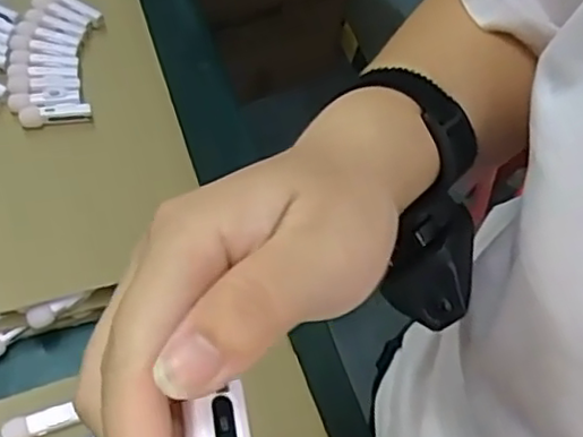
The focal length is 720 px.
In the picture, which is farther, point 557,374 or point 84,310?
point 84,310

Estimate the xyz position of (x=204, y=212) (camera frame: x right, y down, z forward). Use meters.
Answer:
(-0.024, -0.002, 0.193)

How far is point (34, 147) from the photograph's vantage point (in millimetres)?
644

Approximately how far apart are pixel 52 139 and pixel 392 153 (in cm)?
47.5

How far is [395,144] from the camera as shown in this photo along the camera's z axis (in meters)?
0.259

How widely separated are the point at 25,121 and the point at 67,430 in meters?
0.280

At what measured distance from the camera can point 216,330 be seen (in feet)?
0.569

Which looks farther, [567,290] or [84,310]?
[84,310]

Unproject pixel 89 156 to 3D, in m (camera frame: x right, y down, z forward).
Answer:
(-0.192, -0.059, 0.665)

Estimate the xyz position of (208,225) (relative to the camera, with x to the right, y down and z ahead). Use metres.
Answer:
(-0.023, 0.002, 0.191)

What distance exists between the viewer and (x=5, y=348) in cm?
58.6

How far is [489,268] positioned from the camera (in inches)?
13.53

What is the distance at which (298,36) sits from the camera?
1.651 meters

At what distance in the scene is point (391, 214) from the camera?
0.223 meters

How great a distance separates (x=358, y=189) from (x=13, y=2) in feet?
2.026

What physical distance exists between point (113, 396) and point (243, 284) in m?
0.042

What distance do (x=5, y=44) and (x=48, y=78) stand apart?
6.2 cm

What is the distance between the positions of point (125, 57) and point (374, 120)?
513mm

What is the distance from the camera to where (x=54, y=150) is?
651 mm

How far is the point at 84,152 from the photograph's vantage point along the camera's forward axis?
66.2 cm
